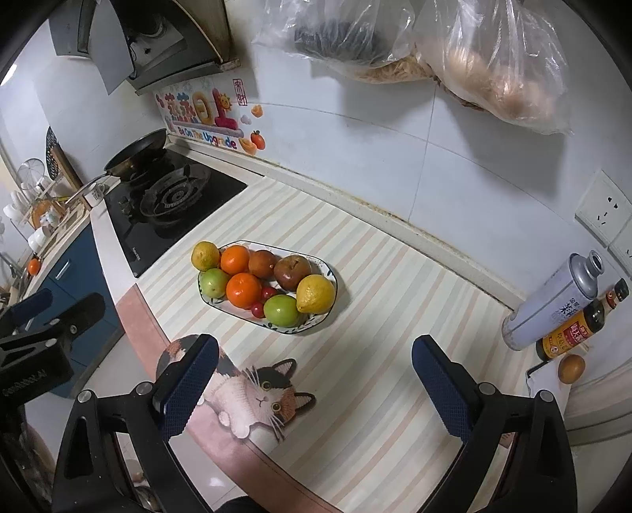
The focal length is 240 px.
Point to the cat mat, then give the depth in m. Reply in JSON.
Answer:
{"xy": [257, 395], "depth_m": 0.339}

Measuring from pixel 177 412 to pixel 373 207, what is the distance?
489 mm

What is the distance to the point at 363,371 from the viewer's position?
1.148 ft

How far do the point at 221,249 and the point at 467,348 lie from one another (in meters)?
0.507

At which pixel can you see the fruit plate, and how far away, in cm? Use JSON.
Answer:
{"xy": [316, 322], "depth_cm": 37.6}

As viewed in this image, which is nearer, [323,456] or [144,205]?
[323,456]

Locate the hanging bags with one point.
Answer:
(454,51)

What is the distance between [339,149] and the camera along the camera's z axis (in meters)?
0.439

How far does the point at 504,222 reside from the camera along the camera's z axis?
0.298m

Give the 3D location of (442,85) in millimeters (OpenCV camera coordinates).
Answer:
(157, -224, 205)

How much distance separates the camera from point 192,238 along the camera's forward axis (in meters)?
0.545

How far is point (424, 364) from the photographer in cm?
9.7

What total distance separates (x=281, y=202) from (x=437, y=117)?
410 mm

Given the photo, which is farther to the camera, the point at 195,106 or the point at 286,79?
the point at 195,106

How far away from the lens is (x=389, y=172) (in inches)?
15.77

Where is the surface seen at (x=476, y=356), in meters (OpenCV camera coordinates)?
(0.281, 0.153, 0.335)

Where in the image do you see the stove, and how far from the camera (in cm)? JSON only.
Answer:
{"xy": [166, 205], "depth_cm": 59.3}

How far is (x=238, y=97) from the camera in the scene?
0.486 metres

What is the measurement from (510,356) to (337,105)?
21.79 inches

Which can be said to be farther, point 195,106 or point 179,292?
point 195,106

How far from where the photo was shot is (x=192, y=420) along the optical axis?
31.3 cm
